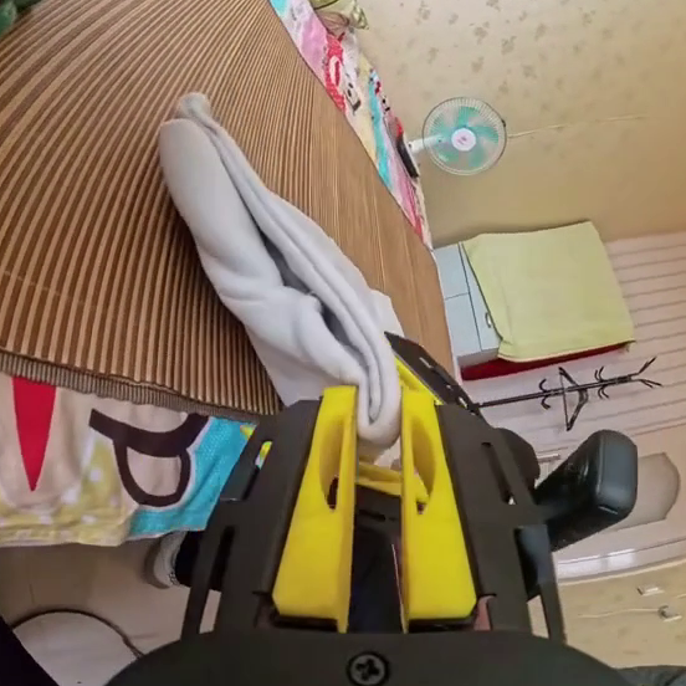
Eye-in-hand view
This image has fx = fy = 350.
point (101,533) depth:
0.18 m
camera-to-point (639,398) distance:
1.89 m
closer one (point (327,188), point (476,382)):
point (327,188)
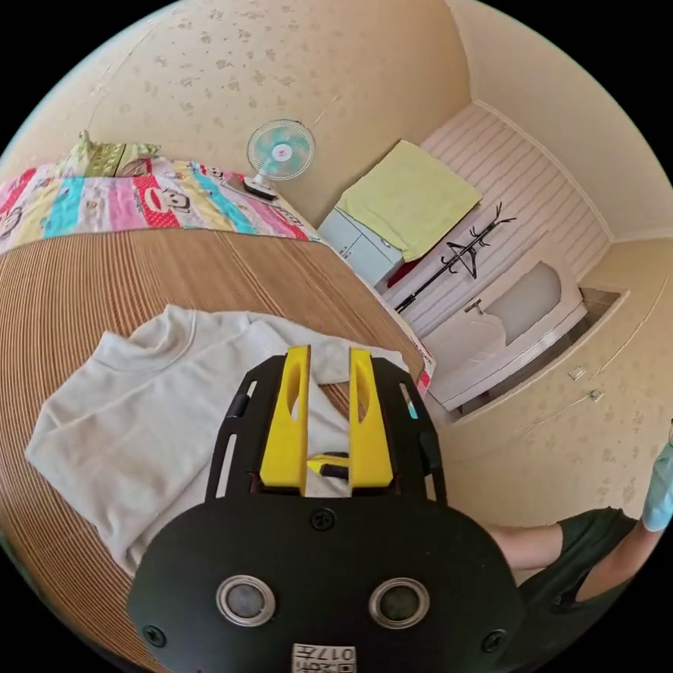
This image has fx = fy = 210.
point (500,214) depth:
1.55 m
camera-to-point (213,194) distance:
0.78 m
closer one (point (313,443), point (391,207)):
point (313,443)
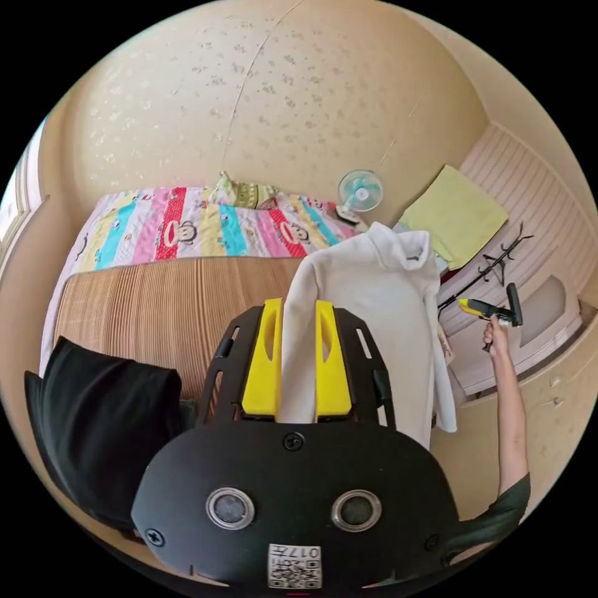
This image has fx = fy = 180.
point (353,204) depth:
1.33 m
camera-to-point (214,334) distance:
0.53 m
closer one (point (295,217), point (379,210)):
point (295,217)
